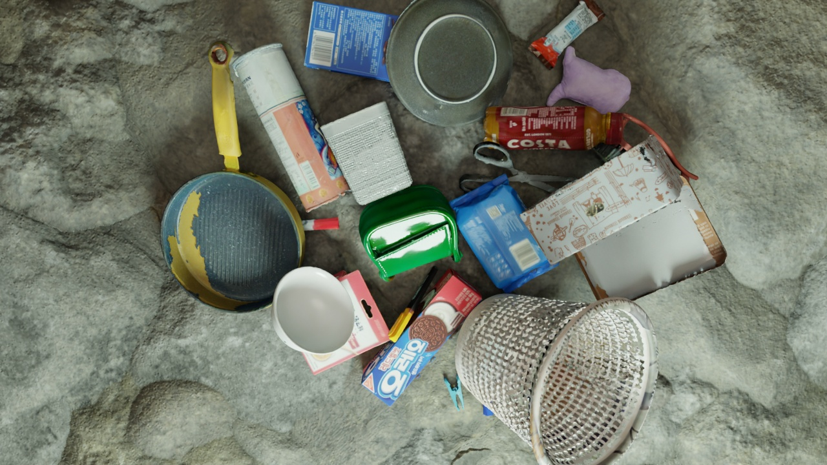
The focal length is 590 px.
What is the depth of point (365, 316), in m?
0.823
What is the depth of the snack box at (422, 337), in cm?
84.7
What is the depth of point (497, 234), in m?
0.797
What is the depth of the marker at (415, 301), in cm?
83.6
